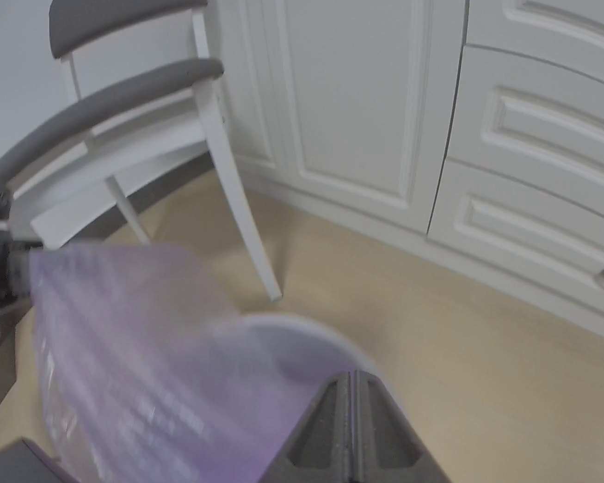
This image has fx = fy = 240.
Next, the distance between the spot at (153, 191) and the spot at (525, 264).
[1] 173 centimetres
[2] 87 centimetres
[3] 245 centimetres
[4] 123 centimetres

4

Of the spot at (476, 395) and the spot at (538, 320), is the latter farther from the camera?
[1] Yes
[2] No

1

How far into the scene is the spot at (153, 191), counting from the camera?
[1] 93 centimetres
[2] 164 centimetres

1

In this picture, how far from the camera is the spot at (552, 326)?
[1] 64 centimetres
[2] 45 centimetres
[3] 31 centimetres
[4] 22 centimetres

3

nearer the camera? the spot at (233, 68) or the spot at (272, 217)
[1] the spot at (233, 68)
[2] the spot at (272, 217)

1

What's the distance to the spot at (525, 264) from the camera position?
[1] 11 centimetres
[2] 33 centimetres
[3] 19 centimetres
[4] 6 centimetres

2

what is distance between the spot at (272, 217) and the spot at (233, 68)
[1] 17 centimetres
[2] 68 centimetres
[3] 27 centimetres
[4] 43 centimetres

4

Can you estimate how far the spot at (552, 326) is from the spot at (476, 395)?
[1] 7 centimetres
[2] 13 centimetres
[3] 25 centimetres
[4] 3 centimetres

3

